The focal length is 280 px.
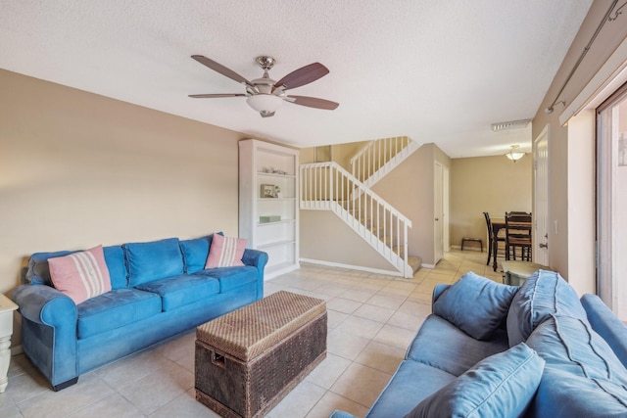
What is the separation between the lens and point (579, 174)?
2049 mm

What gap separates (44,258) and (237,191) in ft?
8.20

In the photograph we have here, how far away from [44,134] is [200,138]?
5.45ft

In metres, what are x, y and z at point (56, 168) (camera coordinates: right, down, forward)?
(-2.46, -0.38, 2.66)

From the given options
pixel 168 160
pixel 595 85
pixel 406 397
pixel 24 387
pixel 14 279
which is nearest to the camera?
pixel 406 397

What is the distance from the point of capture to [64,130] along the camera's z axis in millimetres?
2701

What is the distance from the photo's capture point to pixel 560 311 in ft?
4.40

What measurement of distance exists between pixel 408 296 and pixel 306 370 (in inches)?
87.6

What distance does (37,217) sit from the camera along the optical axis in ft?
8.38

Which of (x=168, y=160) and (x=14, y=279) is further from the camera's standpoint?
(x=168, y=160)

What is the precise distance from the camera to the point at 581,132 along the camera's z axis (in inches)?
80.0

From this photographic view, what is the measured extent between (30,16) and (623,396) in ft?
10.4

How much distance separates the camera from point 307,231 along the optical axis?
5984mm

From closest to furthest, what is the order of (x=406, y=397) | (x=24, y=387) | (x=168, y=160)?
(x=406, y=397), (x=24, y=387), (x=168, y=160)

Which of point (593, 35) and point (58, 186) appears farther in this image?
point (58, 186)

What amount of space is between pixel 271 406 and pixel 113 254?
2.18 meters

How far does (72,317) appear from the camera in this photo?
1.99 meters

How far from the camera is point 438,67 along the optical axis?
2305mm

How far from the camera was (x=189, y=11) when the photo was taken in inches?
64.9

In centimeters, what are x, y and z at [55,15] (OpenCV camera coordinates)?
(-157, -118, 170)

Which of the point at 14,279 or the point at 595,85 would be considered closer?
the point at 595,85

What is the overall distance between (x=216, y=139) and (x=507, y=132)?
15.3 feet

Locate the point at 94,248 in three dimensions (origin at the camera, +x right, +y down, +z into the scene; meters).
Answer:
(-2.09, 0.37, 2.65)
